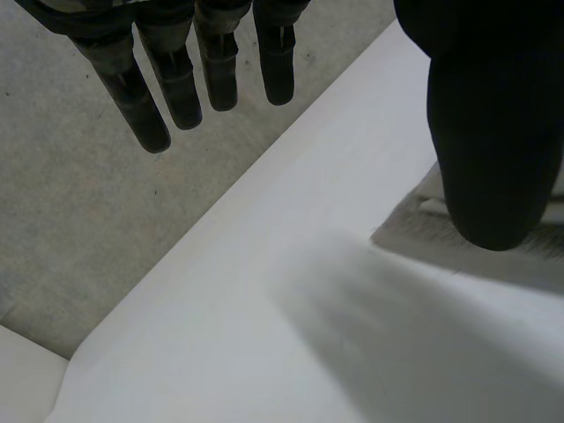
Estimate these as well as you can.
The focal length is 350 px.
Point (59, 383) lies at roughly 60.1 cm from the camera.
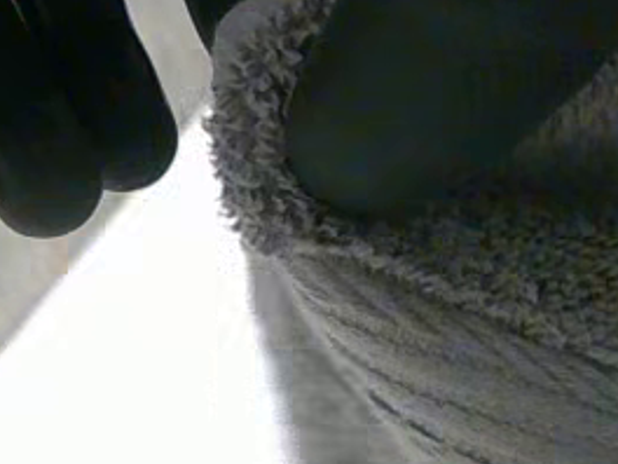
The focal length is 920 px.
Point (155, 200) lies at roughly 70.0 cm from the camera.
